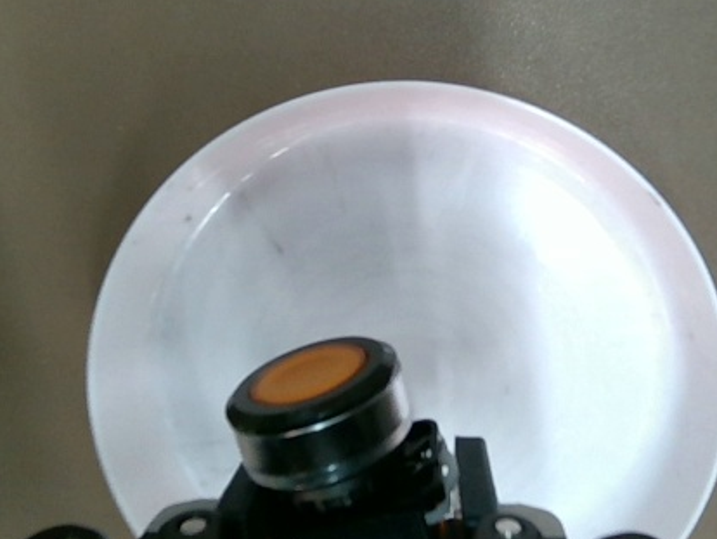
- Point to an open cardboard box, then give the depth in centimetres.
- Open cardboard box not found
- Going by depth from the camera, is the spot at pixel (x=648, y=420) the nearer one relative to the orange switch?
- No
- Is it the spot at pixel (x=92, y=472) or the spot at pixel (x=459, y=266) that's farther from the camera?
- The spot at pixel (x=92, y=472)
- How far away from the viewer does the spot at pixel (x=380, y=78) sit? Use centimetres.
- Approximately 18.8 cm
